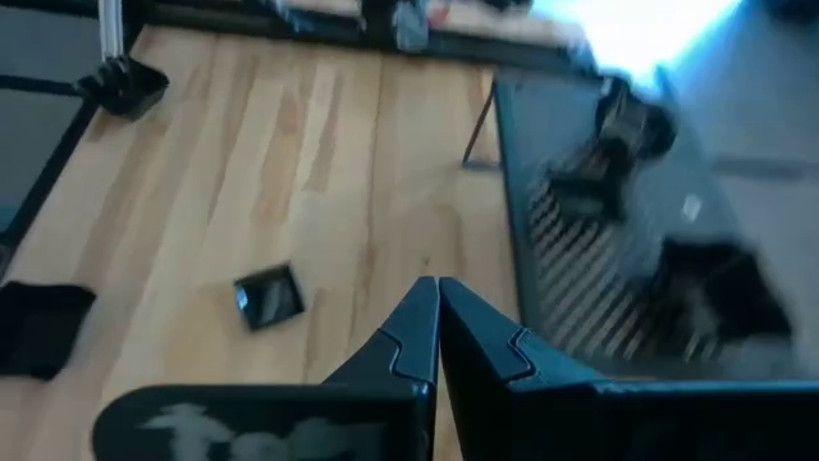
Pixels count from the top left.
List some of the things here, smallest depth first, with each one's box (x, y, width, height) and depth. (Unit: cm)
black cloth: [0, 282, 96, 98]; 39.9 cm
black robotic device: [548, 76, 129, 147]; 41.5 cm
small black square object: [234, 264, 71, 66]; 44.6 cm
black metal bracket: [462, 82, 38, 88]; 58.7 cm

